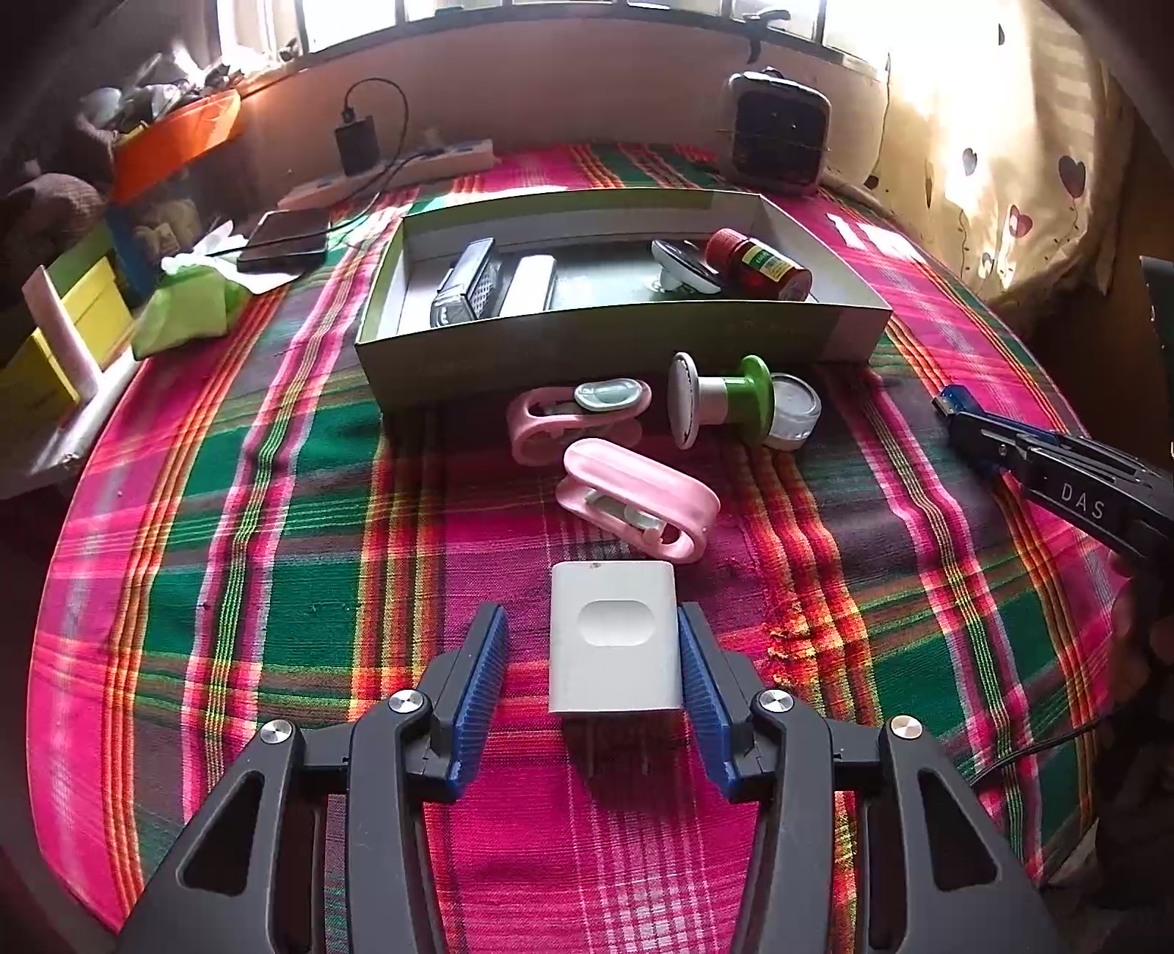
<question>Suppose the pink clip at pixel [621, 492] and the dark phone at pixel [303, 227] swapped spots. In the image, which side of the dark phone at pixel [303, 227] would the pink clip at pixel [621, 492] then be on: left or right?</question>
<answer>left</answer>
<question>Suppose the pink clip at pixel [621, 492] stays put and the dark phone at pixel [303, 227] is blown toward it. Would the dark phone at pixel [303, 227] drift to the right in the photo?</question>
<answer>yes</answer>
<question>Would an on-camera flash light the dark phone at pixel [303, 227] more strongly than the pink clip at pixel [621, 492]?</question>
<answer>no</answer>
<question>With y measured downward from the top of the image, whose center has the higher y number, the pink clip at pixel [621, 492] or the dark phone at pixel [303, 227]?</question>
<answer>the pink clip</answer>
